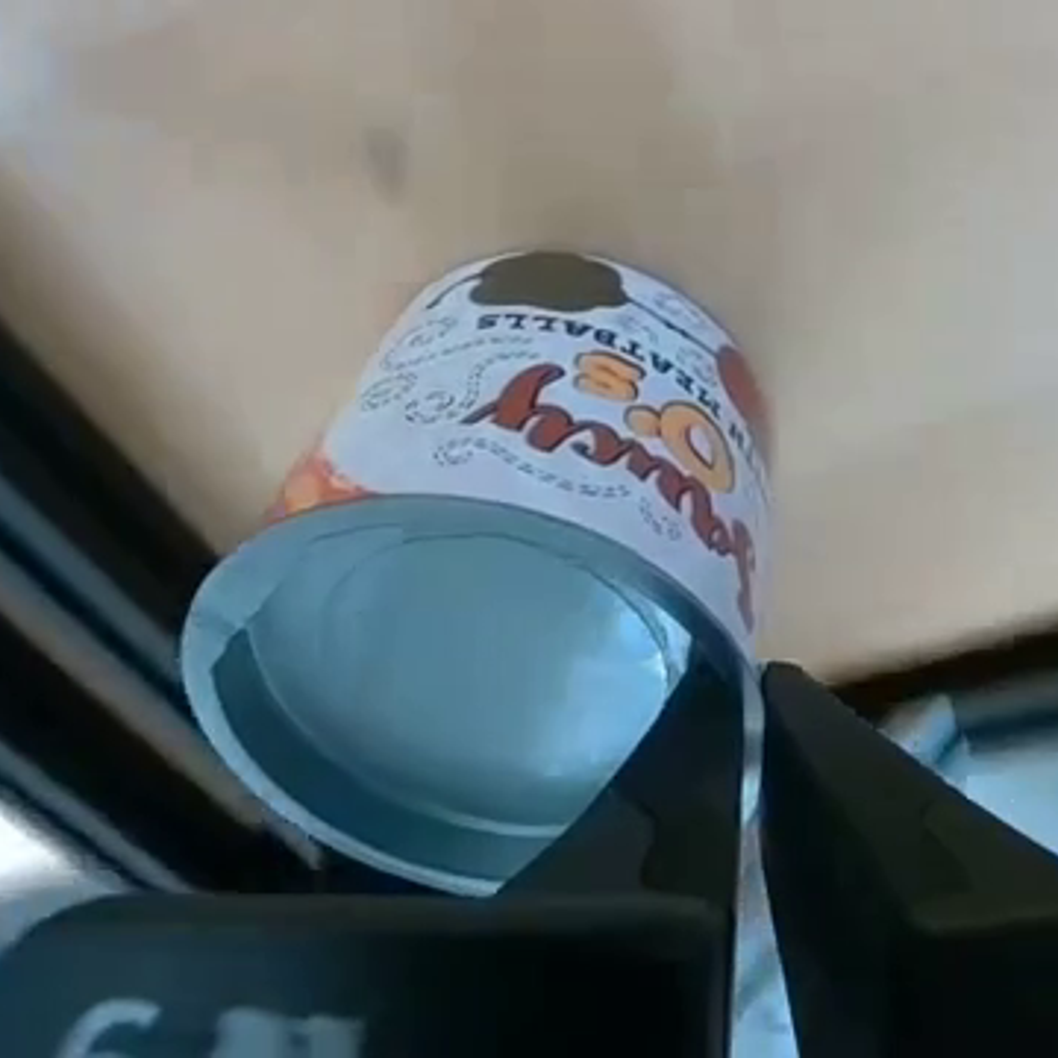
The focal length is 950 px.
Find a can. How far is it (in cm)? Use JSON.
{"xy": [492, 577], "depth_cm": 12.4}
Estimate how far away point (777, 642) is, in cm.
17.7
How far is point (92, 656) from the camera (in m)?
0.175
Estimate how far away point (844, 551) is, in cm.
16.1
